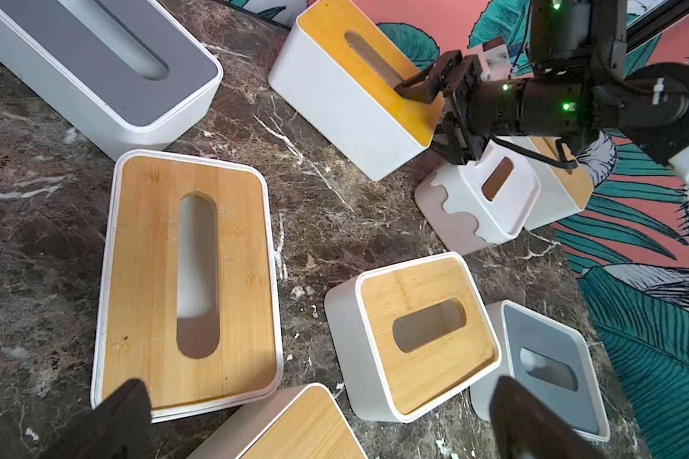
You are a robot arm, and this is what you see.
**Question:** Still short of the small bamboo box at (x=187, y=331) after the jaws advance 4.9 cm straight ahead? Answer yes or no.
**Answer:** Yes

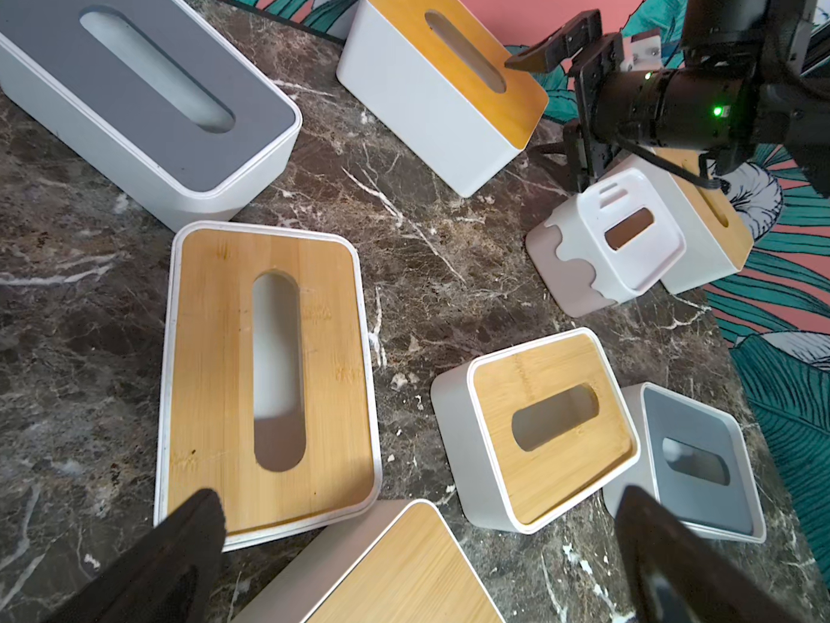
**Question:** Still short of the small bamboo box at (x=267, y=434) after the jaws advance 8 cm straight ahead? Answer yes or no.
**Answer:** Yes

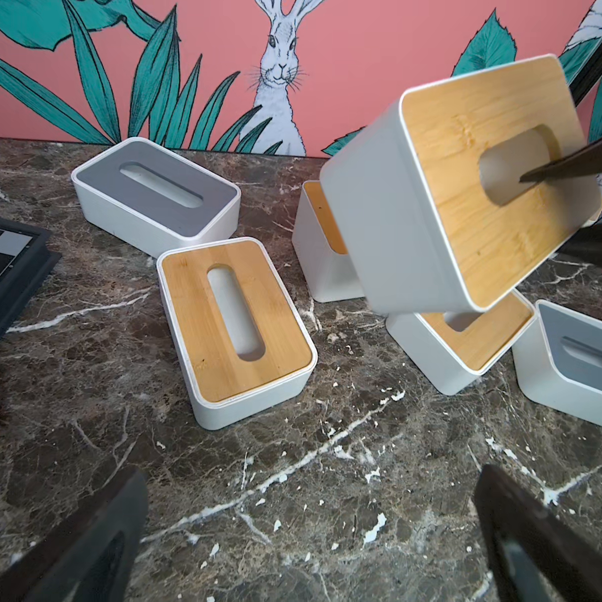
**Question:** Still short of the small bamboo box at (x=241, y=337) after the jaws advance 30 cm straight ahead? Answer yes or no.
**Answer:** No

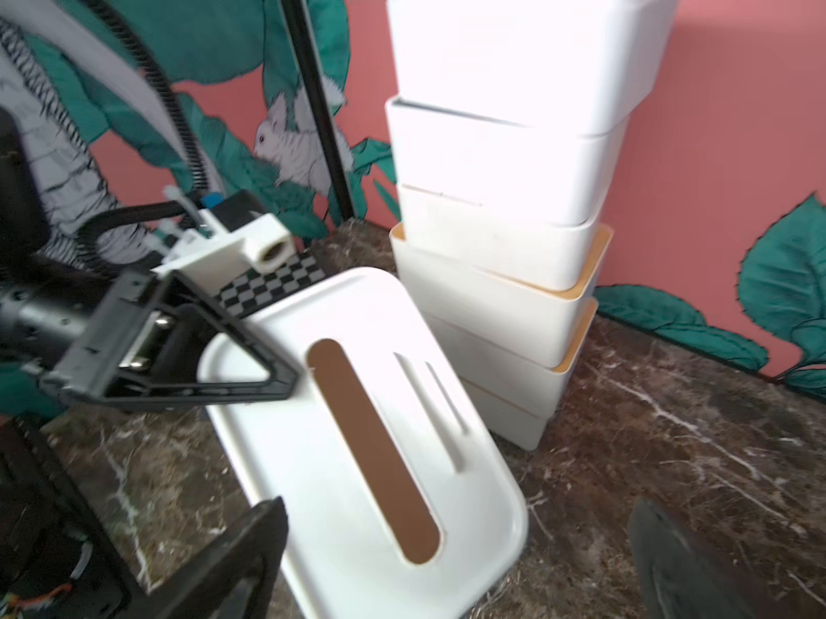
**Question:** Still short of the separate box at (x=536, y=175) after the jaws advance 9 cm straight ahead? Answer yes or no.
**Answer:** Yes

